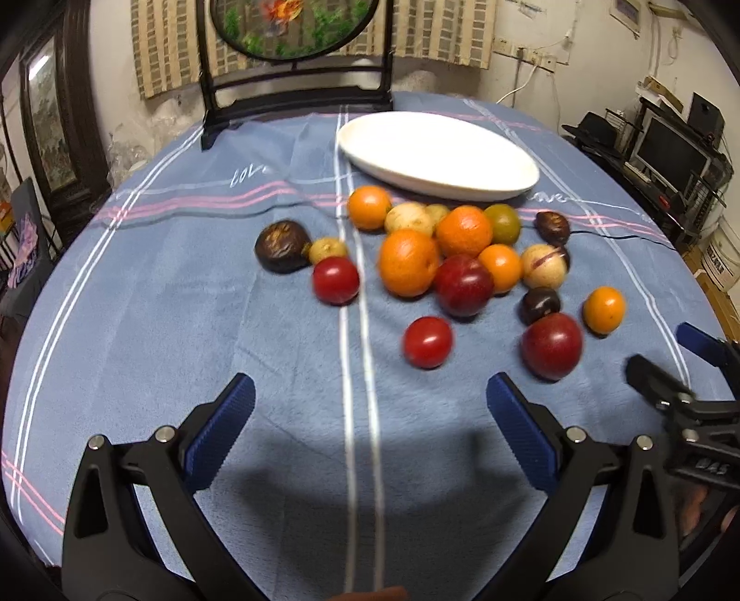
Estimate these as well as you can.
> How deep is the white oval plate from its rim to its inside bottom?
3.1 centimetres
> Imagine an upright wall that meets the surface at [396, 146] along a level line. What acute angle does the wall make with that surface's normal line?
5°
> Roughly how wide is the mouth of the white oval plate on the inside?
23.9 centimetres
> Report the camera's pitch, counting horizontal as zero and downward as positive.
53°
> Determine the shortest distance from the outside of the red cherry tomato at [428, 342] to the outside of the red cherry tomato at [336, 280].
4.4 centimetres
